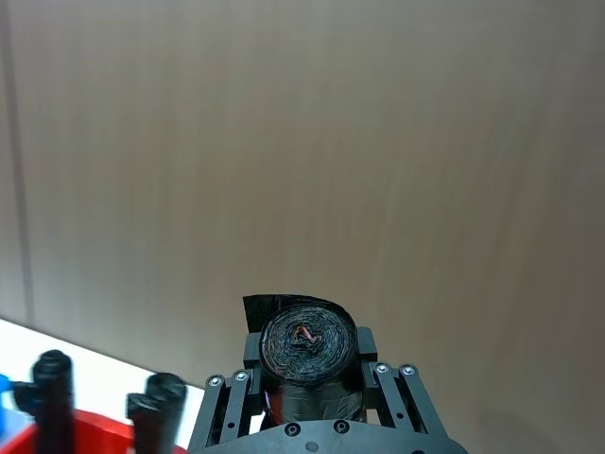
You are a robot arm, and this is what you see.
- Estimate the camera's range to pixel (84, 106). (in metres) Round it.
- Maybe 0.51 metres.
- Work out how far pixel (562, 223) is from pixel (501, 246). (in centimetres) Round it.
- Roughly 6 centimetres in a straight line.
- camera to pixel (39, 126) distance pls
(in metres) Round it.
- Looks like 0.54 metres.
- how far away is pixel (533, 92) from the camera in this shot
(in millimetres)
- That's 361 millimetres.
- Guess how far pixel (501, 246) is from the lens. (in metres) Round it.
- Close to 0.40 metres.
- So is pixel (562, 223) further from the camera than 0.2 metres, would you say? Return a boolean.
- true
